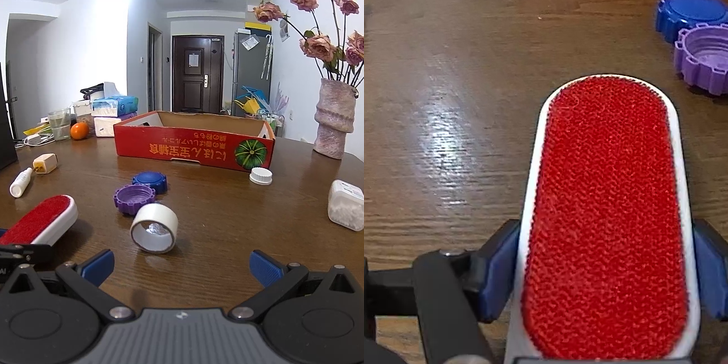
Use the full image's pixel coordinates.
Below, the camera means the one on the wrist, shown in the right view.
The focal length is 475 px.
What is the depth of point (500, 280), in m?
0.11
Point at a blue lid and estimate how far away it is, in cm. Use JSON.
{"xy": [696, 15], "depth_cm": 29.7}
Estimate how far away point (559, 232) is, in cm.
13.5
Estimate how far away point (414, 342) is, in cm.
14.4
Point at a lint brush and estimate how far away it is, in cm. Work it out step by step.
Pixel: (607, 223)
Edge pixels: (520, 225), (690, 212)
Span in pixels = √((690 - 520)² + (225 - 212)²) = 170 px
True span ≈ 5.2 cm
Distance from the camera = focal length × true span / span in pixels = 475 × 5.2 / 170 = 14.5 cm
